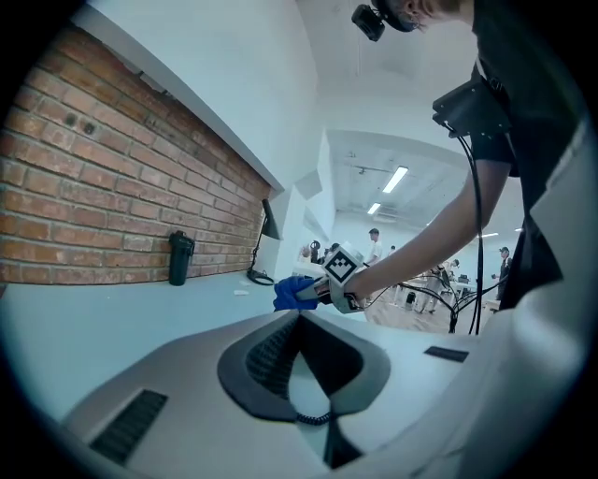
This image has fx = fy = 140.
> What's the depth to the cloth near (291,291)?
36.2 centimeters
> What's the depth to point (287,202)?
107.5 centimeters
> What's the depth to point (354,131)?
116.2 centimeters
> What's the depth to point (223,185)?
67.1 centimeters
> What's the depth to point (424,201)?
392.5 centimeters
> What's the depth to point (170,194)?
42.1 centimeters
